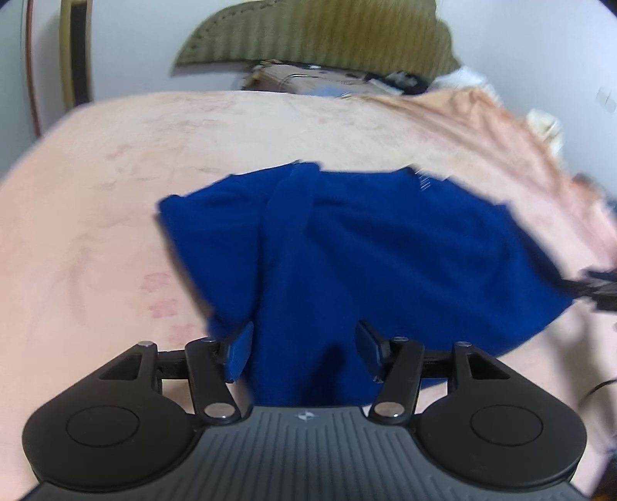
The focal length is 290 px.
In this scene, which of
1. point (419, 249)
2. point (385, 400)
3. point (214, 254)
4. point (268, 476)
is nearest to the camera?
point (268, 476)

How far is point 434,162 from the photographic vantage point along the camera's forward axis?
455 millimetres

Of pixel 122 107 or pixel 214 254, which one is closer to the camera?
pixel 214 254

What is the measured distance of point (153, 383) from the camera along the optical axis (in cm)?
6.8

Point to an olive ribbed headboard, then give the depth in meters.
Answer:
(316,34), 1.134 meters

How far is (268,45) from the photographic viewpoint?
1095 mm

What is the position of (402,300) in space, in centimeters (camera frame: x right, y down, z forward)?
(7.7, 3.5, 21.2)

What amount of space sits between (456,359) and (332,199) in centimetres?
21.1

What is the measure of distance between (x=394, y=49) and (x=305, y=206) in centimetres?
171.9

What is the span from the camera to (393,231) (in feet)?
0.806

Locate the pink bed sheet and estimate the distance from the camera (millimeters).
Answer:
(96, 231), 211 millimeters

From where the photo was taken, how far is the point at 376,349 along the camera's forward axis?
100 millimetres

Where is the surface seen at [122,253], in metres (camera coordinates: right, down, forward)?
(-0.147, -0.001, 0.200)

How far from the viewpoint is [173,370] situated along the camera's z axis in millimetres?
86

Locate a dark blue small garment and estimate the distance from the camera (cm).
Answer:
[366, 254], 23.2 cm

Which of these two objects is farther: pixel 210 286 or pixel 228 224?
pixel 228 224

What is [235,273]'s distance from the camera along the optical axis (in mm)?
194

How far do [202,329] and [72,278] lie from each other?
0.121m

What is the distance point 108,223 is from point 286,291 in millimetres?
179

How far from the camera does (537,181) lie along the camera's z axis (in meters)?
0.508
